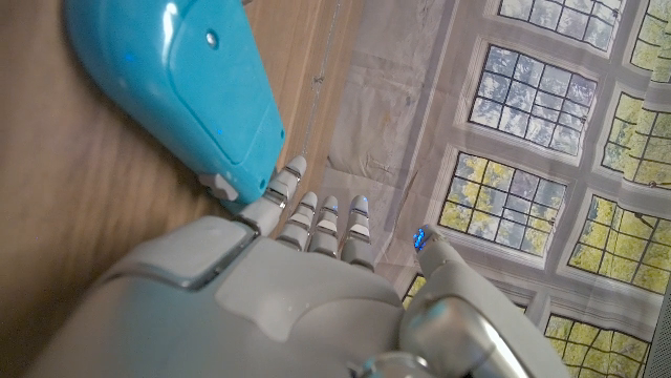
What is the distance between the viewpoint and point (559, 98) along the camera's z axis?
538 millimetres

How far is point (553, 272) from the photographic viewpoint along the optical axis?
1.846 ft

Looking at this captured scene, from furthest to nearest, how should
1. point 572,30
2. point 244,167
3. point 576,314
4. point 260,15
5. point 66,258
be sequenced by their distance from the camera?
point 576,314 → point 572,30 → point 260,15 → point 244,167 → point 66,258

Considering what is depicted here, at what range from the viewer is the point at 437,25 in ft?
1.770

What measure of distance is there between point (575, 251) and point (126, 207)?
809mm

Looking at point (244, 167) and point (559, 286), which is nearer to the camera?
point (244, 167)

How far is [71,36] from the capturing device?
0.050 m

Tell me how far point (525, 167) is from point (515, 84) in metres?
0.177

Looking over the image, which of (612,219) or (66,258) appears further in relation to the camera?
(612,219)

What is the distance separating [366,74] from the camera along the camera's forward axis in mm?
558

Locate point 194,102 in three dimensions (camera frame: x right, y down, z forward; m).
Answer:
(-0.041, -0.025, 0.066)

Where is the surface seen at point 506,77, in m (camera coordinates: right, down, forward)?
(0.382, -0.253, 0.532)

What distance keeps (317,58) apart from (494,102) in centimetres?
47.4

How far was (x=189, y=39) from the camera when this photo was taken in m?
0.062

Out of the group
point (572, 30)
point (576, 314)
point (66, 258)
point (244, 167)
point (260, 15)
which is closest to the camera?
point (66, 258)

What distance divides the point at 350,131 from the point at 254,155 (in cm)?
48.3

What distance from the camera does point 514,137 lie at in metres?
0.538

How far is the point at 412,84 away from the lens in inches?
21.50

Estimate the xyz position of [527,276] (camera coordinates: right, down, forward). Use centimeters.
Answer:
(45.0, 17.6, 55.8)

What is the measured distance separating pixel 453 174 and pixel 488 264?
21.3cm

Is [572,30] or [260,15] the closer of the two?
[260,15]

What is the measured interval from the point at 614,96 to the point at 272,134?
0.822m

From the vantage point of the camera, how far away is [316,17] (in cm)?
22.0
